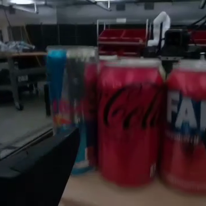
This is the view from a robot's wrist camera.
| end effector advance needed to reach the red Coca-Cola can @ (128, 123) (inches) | 2.0 |
